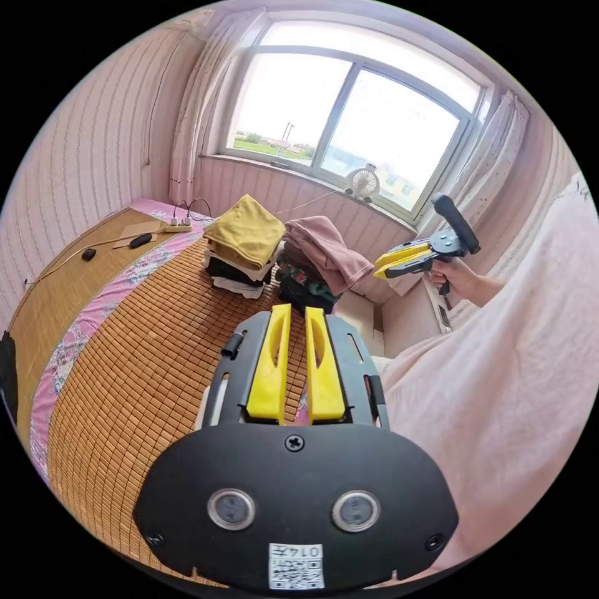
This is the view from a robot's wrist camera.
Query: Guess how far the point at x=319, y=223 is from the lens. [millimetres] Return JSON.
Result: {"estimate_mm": 626}
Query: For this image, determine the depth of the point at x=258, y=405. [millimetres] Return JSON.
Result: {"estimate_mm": 61}
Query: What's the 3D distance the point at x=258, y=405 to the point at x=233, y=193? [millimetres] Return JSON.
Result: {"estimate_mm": 1889}
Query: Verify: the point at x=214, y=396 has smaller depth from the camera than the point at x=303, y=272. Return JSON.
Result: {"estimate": true}
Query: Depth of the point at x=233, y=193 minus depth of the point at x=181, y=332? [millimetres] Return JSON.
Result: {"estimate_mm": 960}
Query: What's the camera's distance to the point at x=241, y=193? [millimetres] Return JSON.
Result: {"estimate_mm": 1404}
